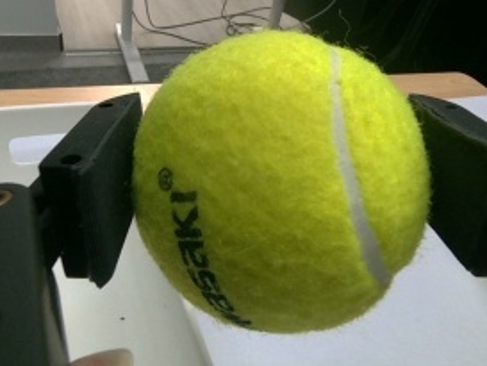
To fit around the tennis ball, the fingers should spread 5.7 cm.
